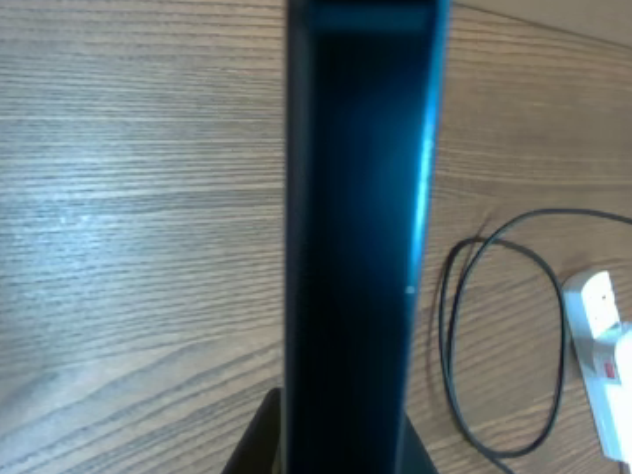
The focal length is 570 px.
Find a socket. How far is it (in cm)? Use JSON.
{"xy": [610, 366], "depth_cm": 55.5}
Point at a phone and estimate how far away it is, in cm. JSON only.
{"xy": [360, 201], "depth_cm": 4.7}
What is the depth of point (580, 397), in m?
0.591
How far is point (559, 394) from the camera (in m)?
0.570
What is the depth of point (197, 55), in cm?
36.1
